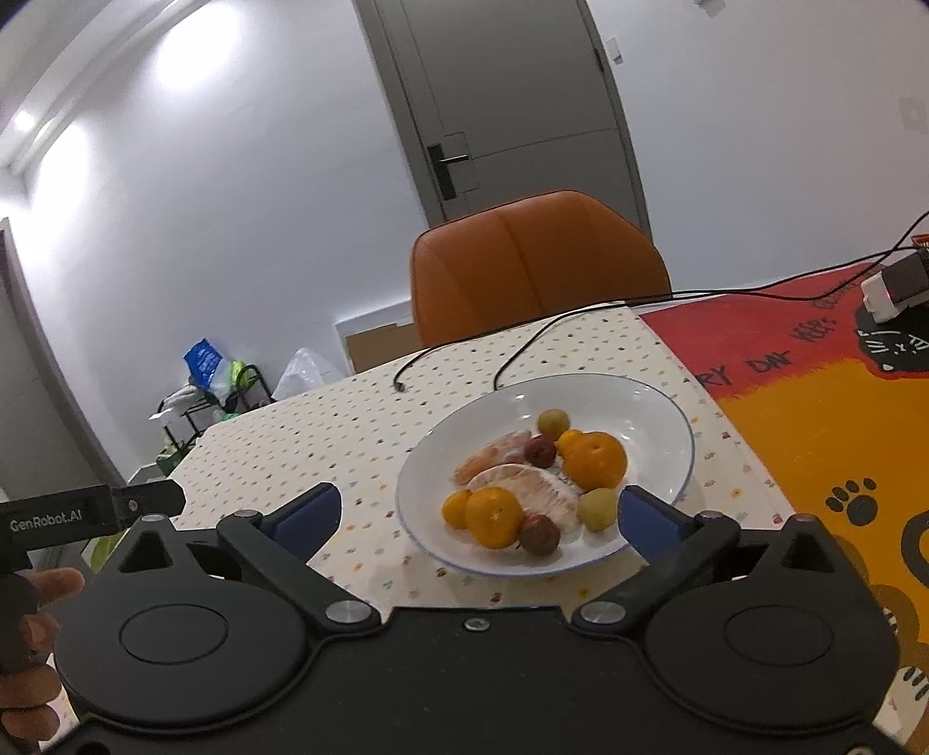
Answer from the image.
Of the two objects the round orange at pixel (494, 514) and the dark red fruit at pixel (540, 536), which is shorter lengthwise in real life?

the dark red fruit

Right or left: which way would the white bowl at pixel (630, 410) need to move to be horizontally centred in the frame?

left

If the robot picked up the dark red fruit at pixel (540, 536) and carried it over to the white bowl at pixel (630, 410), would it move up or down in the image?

up

